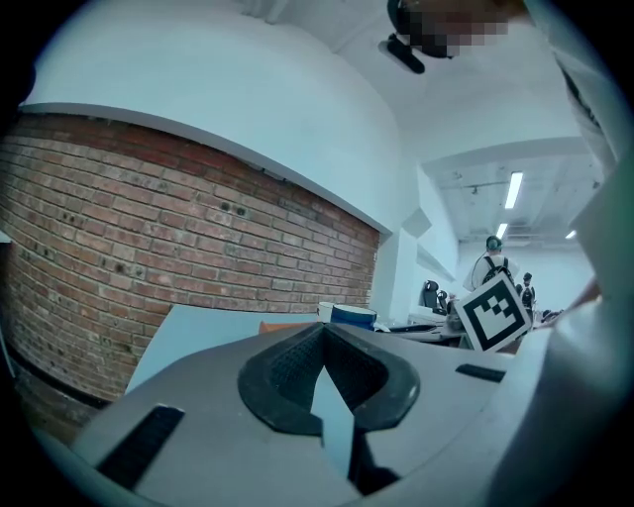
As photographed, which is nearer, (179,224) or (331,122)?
(179,224)

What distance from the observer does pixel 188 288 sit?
1.586 feet

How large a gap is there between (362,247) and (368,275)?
239 millimetres

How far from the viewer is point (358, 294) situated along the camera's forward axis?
1.075m

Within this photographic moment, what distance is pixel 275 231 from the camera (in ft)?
2.327

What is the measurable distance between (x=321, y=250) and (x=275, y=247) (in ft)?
0.910

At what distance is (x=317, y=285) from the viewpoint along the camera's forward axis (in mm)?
857

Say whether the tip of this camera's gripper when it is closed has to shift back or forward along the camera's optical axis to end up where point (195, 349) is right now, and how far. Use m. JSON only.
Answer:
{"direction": "forward", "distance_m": 0.158}

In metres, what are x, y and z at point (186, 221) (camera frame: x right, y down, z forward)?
(-0.528, -0.126, 0.479)

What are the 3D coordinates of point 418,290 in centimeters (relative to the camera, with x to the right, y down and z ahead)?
(141.7, 54.2, 187.4)

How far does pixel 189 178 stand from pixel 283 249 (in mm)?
533

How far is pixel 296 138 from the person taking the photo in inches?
24.00

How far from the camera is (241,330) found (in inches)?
17.49

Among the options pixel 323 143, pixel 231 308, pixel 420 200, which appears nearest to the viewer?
pixel 231 308

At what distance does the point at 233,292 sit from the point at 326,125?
101.1 cm

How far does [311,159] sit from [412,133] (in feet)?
4.710

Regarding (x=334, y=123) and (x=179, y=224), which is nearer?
(x=179, y=224)

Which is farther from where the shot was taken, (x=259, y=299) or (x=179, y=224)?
(x=259, y=299)

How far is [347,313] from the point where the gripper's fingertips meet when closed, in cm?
11.0

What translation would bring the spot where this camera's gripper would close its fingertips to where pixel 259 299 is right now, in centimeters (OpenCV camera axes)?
(-28.9, 16.8, 55.1)

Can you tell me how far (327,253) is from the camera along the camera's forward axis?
2.954ft

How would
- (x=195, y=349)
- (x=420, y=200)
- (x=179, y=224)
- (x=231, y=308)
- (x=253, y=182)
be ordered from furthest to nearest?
(x=420, y=200), (x=253, y=182), (x=231, y=308), (x=179, y=224), (x=195, y=349)

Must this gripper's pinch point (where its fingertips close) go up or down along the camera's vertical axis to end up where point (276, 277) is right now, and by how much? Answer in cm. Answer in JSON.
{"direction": "down", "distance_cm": 7.0}

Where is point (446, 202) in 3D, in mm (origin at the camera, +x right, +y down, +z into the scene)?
(2896, -1144, 2713)

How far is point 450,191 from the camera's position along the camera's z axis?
234.8 centimetres

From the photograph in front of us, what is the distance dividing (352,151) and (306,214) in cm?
51.5

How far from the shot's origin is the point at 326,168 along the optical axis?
71.4 centimetres
